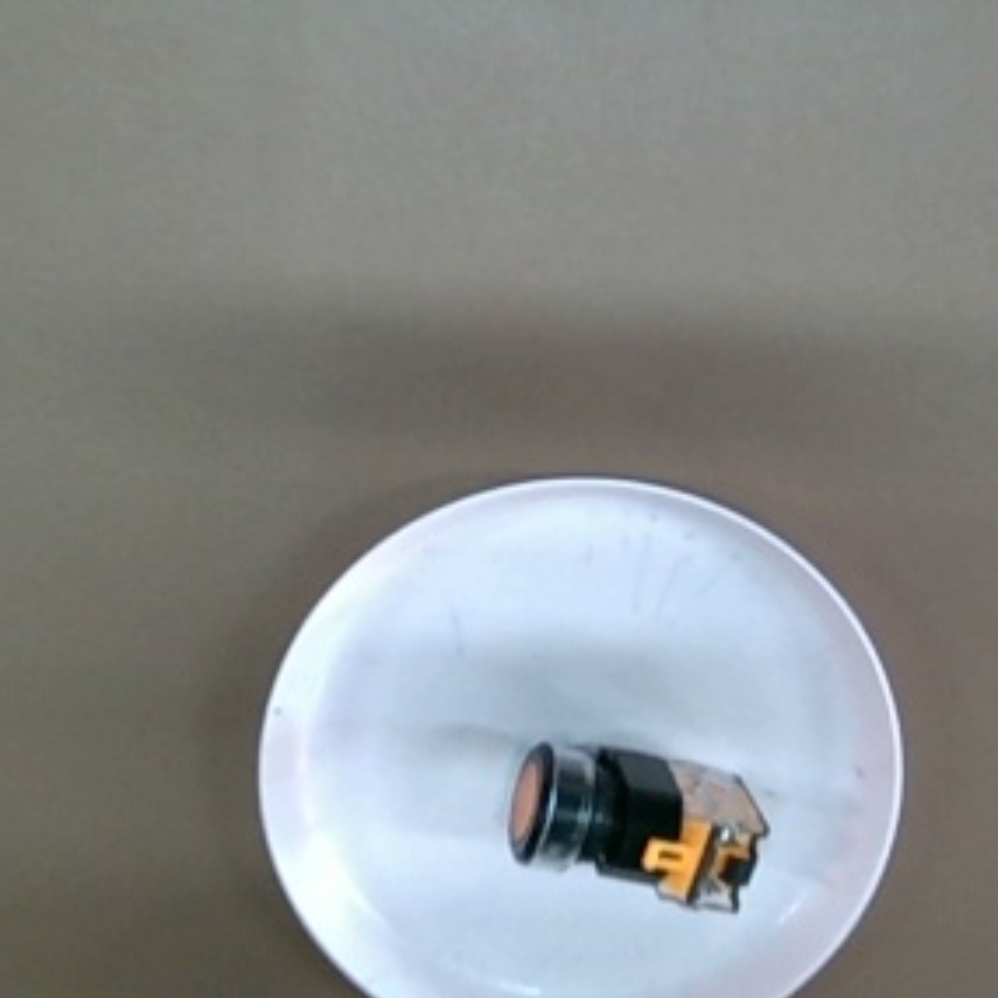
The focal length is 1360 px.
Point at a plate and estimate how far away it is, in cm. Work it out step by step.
Location: (576, 607)
Endpoints: (260, 772), (901, 772)
Span in pixels = 901 - 260 = 641 px
True span: about 18.6 cm
Distance from the camera = focal length * true span / span in pixels = 1360 * 18.6 / 641 = 39.5 cm
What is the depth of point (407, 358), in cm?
37.5
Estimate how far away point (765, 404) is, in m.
0.380
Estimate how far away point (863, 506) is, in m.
0.389
